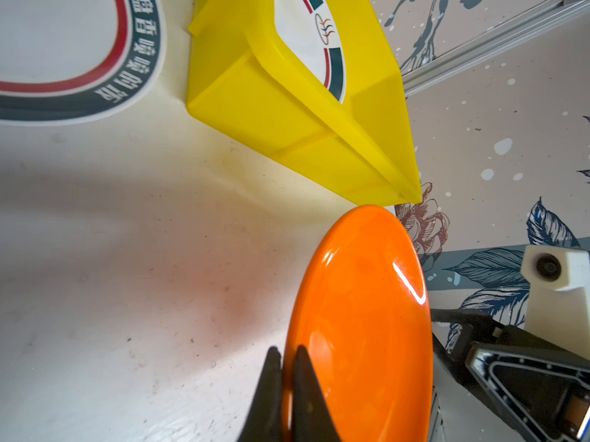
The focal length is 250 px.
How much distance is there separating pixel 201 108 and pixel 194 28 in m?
0.06

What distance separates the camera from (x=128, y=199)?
0.482 feet

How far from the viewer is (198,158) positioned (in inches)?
7.60

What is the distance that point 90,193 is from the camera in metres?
0.13

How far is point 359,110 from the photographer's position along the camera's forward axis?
0.49 metres

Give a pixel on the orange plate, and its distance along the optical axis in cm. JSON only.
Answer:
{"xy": [361, 314], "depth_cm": 15.6}

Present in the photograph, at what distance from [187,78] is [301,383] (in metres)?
0.22

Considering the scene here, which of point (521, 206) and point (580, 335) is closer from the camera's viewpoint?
point (580, 335)

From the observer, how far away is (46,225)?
4.51 inches

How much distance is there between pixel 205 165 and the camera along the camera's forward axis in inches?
7.78

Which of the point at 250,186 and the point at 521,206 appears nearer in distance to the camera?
the point at 250,186

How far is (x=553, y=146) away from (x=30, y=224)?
764 millimetres

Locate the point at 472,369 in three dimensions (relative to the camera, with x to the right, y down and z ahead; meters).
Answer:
(0.118, 0.093, 0.174)

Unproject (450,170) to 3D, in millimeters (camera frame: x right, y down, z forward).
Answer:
(377, -116, 621)

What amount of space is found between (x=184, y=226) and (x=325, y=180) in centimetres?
19.5

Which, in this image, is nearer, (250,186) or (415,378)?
(415,378)

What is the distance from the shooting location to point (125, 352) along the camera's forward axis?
13.2 centimetres

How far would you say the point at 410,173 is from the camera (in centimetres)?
41.1
